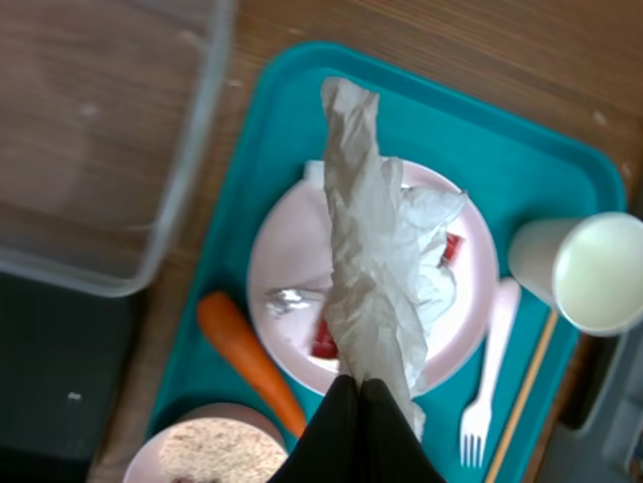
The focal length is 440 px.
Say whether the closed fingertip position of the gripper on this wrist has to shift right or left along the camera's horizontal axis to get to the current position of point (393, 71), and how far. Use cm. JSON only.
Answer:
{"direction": "right", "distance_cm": 4.5}

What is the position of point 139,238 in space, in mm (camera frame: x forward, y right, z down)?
(333, -133, -2)

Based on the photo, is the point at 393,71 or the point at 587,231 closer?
the point at 587,231

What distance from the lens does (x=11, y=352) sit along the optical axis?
1.106ft

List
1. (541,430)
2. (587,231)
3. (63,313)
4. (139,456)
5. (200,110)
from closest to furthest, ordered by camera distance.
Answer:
1. (200,110)
2. (587,231)
3. (139,456)
4. (63,313)
5. (541,430)

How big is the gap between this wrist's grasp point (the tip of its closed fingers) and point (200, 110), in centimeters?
18.9

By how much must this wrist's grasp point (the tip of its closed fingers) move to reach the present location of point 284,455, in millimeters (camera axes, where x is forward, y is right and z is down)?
(218, -33, 119)

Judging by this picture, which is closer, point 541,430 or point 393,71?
point 393,71

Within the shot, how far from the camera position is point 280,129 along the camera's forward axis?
32.5 centimetres

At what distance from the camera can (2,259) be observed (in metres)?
0.238

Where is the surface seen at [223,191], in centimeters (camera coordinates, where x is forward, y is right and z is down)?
(31.7, -6.9, -3.6)

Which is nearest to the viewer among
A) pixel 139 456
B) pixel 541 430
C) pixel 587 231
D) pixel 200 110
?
pixel 200 110

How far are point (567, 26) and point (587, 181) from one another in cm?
12.4

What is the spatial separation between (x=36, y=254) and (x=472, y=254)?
32.3 cm

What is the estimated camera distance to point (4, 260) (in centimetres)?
23.8

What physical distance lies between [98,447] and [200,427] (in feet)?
0.271

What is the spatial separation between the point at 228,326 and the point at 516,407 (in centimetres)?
24.9

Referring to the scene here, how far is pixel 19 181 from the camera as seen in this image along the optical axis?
32.5 cm

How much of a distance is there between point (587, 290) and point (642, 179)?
152mm

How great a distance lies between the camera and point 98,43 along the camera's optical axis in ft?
1.034

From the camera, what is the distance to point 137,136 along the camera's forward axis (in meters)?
0.324

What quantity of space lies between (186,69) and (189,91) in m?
0.016

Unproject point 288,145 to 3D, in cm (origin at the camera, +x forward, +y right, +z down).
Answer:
(32.7, -2.3, -7.1)

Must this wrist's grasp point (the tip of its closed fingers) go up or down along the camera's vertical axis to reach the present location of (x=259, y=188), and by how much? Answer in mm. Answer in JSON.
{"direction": "up", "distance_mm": 73}

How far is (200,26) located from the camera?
1.036 ft

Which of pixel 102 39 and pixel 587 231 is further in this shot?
pixel 102 39

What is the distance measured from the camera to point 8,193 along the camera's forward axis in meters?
0.326
